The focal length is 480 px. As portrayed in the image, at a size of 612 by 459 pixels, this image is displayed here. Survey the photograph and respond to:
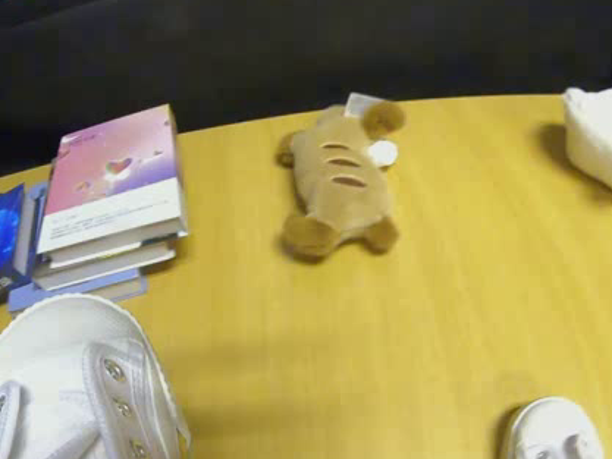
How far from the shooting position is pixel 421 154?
2.074 feet

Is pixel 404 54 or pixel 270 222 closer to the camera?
pixel 270 222

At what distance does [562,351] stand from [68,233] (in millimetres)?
511

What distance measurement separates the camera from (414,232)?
531 mm

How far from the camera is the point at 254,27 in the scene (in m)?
0.66

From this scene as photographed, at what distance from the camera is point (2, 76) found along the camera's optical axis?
627 mm

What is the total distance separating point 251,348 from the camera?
441 mm

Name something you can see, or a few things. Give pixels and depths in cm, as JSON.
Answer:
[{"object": "desk", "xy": [388, 335], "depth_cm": 43.9}]

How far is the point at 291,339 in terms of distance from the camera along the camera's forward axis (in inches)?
17.50

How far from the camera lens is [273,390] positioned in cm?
40.6

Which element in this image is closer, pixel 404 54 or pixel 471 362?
pixel 471 362

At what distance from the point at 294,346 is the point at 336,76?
0.52 meters

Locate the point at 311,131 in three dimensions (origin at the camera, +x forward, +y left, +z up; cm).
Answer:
(58.4, -1.2, 13.8)

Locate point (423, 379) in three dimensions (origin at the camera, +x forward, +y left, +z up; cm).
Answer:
(40.2, -11.0, -14.5)

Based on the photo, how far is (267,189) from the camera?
607 mm

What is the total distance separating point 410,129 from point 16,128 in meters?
0.64

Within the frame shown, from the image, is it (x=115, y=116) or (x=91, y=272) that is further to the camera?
(x=115, y=116)

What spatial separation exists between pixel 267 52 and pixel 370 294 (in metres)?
0.46
